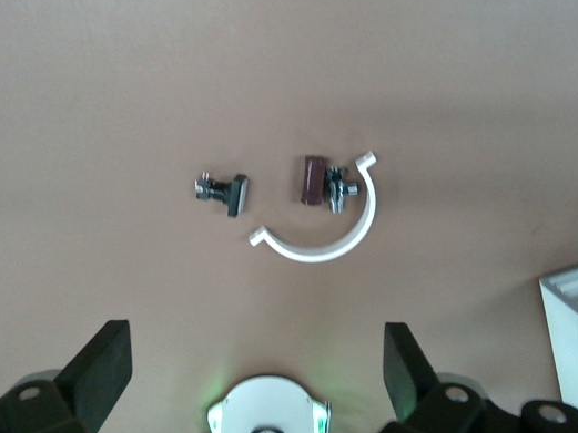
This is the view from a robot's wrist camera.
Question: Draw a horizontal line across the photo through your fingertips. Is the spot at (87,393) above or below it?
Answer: Below.

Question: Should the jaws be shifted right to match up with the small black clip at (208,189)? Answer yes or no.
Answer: No.

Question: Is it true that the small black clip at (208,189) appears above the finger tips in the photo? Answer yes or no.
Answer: Yes.

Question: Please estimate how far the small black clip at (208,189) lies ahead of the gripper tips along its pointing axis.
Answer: 38.9 cm.

